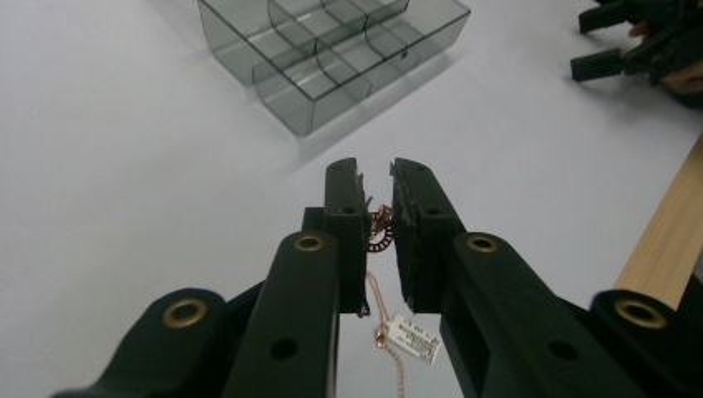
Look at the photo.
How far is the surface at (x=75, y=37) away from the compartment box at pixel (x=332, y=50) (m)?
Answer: Around 0.194 m
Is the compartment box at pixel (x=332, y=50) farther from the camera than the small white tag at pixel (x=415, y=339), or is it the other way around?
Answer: The compartment box
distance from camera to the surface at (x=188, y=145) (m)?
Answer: Around 0.239 m
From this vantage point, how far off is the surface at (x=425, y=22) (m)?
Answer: Around 0.336 m
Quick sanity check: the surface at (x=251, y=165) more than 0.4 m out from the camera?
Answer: No
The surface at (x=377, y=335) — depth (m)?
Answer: Around 0.199 m
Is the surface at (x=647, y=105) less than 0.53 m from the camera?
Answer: Yes
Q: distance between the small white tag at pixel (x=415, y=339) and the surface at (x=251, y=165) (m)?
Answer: Around 0.150 m
